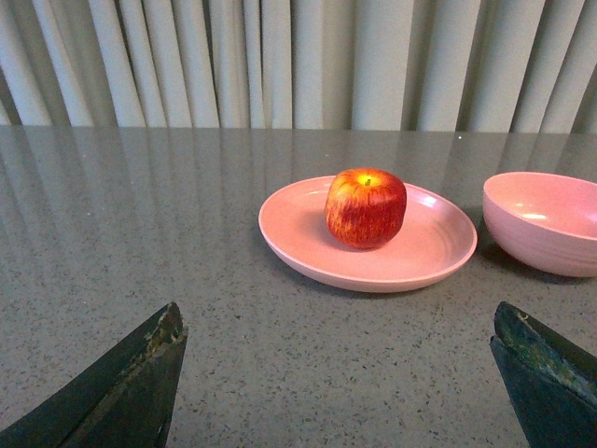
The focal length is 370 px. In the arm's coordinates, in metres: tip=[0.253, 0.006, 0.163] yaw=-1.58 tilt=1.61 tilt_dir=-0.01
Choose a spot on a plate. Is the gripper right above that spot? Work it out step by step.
Plate: pixel (434, 243)
Going straight down, the gripper lands: below the picture
Offset right in the picture ≈ 0.121 m
Offset up in the picture ≈ 0.220 m
Picture right, in the arm's axes = (cos(yaw), sin(yaw)) = (cos(-1.58), sin(-1.58)) = (-0.009, -1.000)
Picture up, in the arm's axes = (-sin(yaw), cos(yaw)) = (1.000, -0.009)
Move = offset right · picture right + offset up · picture up = 0.121 · (-0.009, -1.000) + 0.220 · (1.000, -0.009) = (0.219, -0.123) m
Goal = tip + move = (0.253, 0.006) + (0.219, -0.123) = (0.472, -0.117) m
Distance to move = √(0.219² + (-0.123)²) = 0.251 m
Lined up (within 0.02 m)? 0.251 ≥ 0.02, so no
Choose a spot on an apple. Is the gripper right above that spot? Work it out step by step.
Apple: pixel (366, 201)
Going straight down, the gripper lands: below the picture
Offset right in the picture ≈ 0.047 m
Offset up in the picture ≈ 0.196 m
Picture right, in the arm's axes = (cos(yaw), sin(yaw)) = (cos(-1.58), sin(-1.58)) = (-0.009, -1.000)
Picture up, in the arm's axes = (-sin(yaw), cos(yaw)) = (1.000, -0.009)
Move = offset right · picture right + offset up · picture up = 0.047 · (-0.009, -1.000) + 0.196 · (1.000, -0.009) = (0.196, -0.049) m
Goal = tip + move = (0.253, 0.006) + (0.196, -0.049) = (0.449, -0.043) m
Distance to move = √(0.196² + (-0.049)²) = 0.202 m
Lined up (within 0.02 m)? 0.202 ≥ 0.02, so no
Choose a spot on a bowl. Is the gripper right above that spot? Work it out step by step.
Bowl: pixel (539, 215)
Going straight down, the gripper lands: below the picture
Offset right in the picture ≈ 0.240 m
Offset up in the picture ≈ 0.260 m
Picture right, in the arm's axes = (cos(yaw), sin(yaw)) = (cos(-1.58), sin(-1.58)) = (-0.009, -1.000)
Picture up, in the arm's axes = (-sin(yaw), cos(yaw)) = (1.000, -0.009)
Move = offset right · picture right + offset up · picture up = 0.240 · (-0.009, -1.000) + 0.260 · (1.000, -0.009) = (0.258, -0.242) m
Goal = tip + move = (0.253, 0.006) + (0.258, -0.242) = (0.511, -0.236) m
Distance to move = √(0.258² + (-0.242)²) = 0.354 m
Lined up (within 0.02 m)? 0.354 ≥ 0.02, so no
